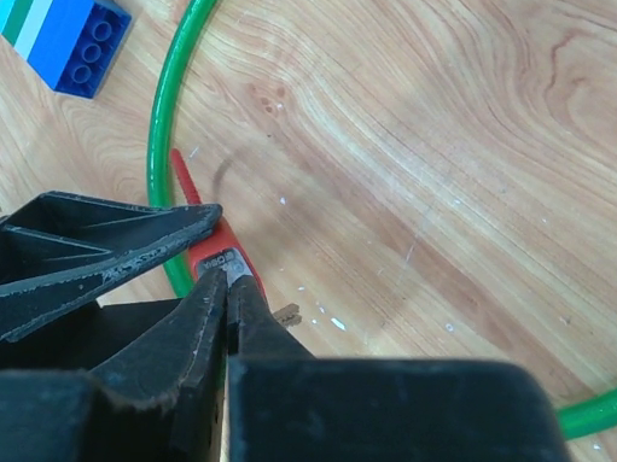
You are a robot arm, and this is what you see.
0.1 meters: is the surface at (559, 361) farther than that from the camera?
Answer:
Yes.
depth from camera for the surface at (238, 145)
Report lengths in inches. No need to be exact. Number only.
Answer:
11
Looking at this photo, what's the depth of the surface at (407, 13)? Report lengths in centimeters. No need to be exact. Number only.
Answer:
25
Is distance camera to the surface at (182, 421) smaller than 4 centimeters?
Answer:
No.
